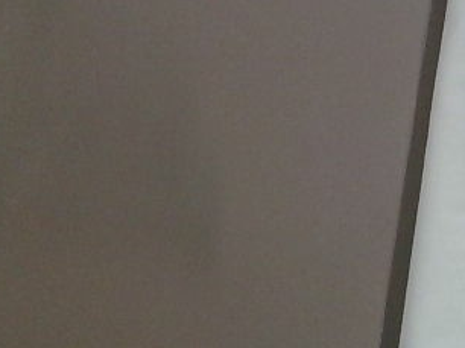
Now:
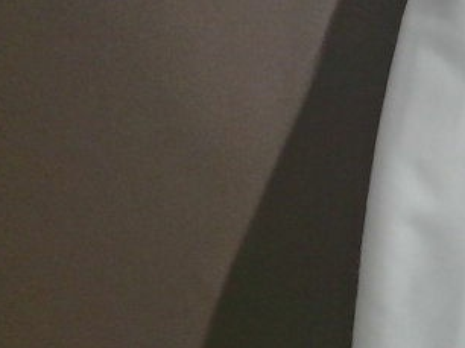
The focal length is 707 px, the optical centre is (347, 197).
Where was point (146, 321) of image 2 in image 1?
out of view
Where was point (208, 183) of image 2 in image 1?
out of view
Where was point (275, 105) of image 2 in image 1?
out of view
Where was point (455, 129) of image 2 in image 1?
out of view
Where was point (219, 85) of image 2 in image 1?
out of view
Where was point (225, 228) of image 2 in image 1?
out of view
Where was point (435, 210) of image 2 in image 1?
out of view
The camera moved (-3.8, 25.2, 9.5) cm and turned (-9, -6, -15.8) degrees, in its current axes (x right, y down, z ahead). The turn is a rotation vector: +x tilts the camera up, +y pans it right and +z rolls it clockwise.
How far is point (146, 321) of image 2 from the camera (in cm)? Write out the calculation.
Same point in image 1: out of view, so can't triangulate
Depth by eye ≈ 18.7 cm
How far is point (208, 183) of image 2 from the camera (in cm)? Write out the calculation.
Same point in image 1: out of view, so can't triangulate
Depth by eye ≈ 18.9 cm
